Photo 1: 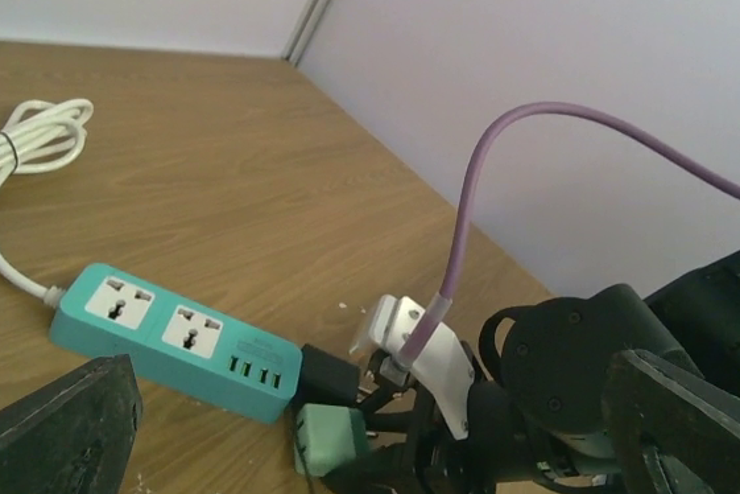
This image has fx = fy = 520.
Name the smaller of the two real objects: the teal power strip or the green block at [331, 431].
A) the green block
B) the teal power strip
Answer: A) the green block
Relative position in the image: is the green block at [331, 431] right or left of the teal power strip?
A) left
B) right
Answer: B) right
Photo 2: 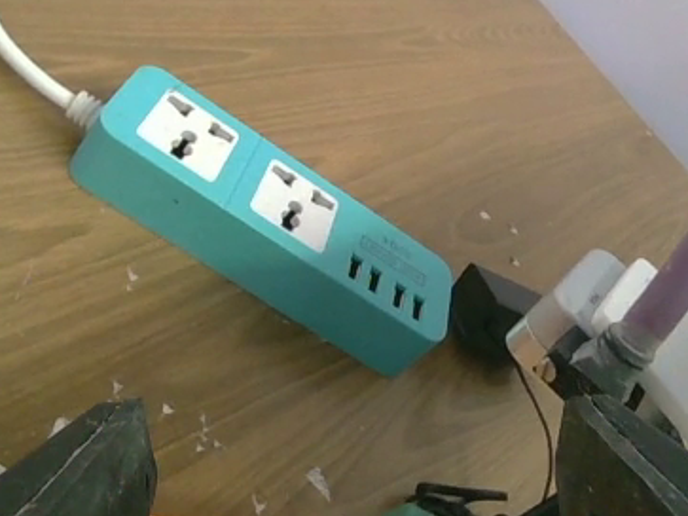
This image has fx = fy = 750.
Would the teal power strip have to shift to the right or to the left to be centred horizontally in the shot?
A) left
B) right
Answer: B) right
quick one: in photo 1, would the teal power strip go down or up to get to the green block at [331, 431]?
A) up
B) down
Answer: B) down
